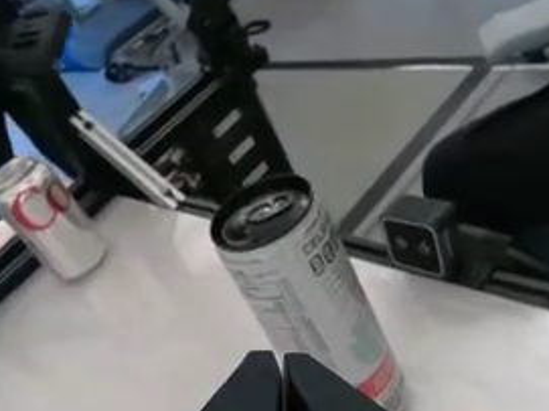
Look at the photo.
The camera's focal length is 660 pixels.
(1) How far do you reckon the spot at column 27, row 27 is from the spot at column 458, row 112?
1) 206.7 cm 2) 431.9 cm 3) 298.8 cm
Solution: 1
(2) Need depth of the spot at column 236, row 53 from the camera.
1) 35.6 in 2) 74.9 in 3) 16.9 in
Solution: 1
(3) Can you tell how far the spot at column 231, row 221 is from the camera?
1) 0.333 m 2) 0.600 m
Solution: 1
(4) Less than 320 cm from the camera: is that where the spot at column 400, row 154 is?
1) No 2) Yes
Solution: 2
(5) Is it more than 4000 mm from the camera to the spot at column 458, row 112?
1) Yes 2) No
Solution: 2
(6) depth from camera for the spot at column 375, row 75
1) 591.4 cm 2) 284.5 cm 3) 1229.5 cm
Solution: 2
